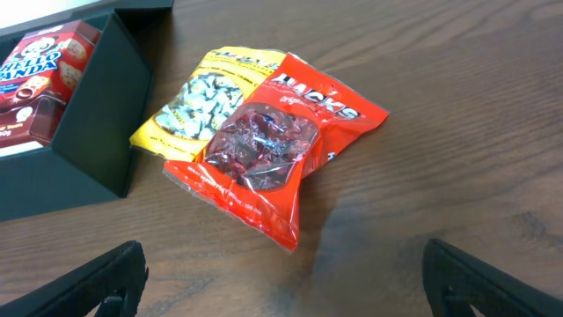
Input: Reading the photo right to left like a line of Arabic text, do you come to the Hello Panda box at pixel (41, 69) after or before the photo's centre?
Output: after
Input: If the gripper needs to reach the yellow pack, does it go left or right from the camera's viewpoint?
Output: left
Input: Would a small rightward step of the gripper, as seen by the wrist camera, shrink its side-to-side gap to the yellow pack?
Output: no
